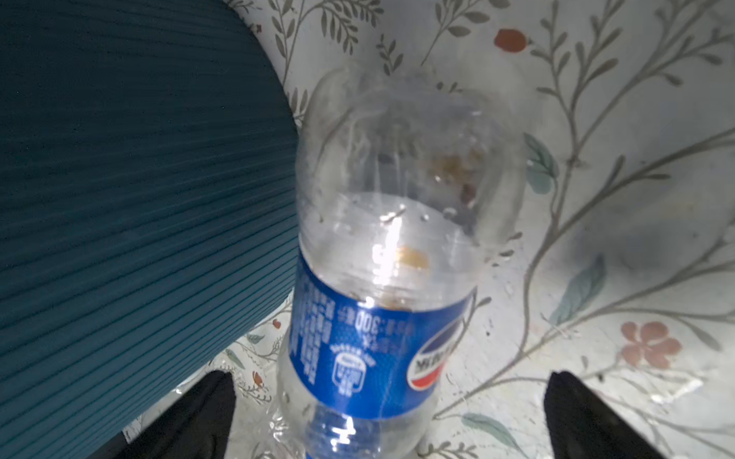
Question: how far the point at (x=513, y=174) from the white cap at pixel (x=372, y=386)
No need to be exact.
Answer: I don't see the white cap anywhere in the frame.

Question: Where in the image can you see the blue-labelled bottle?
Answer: (x=380, y=330)

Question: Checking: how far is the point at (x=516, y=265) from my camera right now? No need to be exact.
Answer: 12 cm

